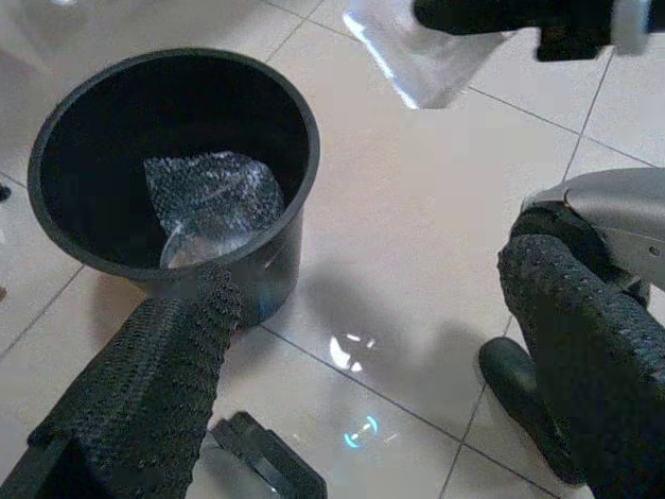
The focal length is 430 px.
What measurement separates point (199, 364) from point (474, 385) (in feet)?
1.74

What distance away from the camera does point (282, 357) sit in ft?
1.81

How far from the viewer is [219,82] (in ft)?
1.46

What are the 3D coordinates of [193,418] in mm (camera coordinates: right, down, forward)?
(-24, 30, 76)

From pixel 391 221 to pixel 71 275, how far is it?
444mm

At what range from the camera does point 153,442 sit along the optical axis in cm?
6.3

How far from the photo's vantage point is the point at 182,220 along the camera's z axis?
1.776 ft

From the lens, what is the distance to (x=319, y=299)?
585mm

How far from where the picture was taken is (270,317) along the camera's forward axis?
574 mm

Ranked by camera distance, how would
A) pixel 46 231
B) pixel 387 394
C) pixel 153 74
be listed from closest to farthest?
pixel 46 231, pixel 153 74, pixel 387 394

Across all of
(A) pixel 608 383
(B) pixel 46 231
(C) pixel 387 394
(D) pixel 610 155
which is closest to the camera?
(A) pixel 608 383

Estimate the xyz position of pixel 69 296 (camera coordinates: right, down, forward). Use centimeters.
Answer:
(-34.2, 6.2, 56.5)

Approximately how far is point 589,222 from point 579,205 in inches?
0.53

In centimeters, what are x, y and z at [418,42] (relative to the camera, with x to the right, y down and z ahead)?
(5.2, -12.4, 25.8)

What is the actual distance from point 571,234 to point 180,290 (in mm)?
294

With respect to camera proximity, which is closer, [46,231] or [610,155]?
[46,231]

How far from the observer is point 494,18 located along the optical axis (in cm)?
22.0

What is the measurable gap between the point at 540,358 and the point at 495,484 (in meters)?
0.51

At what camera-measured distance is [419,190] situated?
65.8 centimetres

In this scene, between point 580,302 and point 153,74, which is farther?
point 153,74

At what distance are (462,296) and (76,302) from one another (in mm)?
511

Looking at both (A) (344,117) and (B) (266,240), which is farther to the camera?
(A) (344,117)

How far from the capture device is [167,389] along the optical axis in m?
0.07
